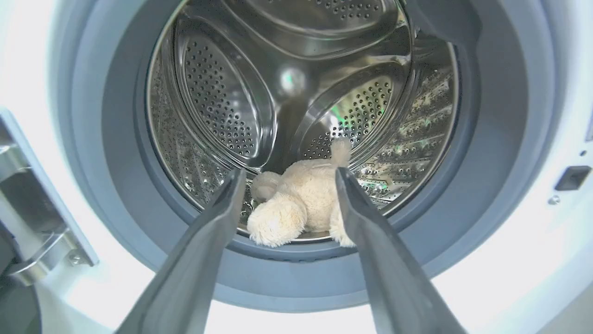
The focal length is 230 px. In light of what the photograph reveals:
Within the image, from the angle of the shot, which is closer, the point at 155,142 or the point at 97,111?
the point at 97,111

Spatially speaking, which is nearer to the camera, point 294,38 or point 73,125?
point 73,125

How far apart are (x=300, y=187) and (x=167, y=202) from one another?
166mm

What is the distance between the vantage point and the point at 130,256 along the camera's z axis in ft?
0.641

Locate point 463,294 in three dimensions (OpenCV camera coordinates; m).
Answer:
(0.186, 0.144, 0.234)

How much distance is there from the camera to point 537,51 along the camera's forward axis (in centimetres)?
11.5

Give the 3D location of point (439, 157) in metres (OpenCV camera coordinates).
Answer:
(0.155, -0.004, 0.234)

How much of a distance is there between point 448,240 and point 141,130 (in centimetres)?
30.0

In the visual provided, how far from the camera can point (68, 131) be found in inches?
5.37

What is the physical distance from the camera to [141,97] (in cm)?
20.1

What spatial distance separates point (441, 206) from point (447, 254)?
0.152 ft

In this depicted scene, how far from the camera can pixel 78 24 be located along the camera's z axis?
10.9 cm

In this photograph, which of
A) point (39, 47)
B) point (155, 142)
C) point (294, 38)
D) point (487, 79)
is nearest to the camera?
point (39, 47)

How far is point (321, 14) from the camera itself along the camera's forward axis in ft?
1.422

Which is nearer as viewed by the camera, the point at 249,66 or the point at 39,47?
the point at 39,47

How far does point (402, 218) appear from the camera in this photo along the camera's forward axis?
258mm

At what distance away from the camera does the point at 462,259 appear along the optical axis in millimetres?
202

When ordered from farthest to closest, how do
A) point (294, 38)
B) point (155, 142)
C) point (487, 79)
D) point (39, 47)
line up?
point (294, 38)
point (155, 142)
point (487, 79)
point (39, 47)

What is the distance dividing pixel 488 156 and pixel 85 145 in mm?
293

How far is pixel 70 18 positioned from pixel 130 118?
0.087 meters

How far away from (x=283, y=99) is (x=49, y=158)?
41.9cm

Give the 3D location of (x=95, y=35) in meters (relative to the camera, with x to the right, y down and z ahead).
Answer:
(-0.100, -0.064, 0.111)

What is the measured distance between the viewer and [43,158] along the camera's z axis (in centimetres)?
14.7
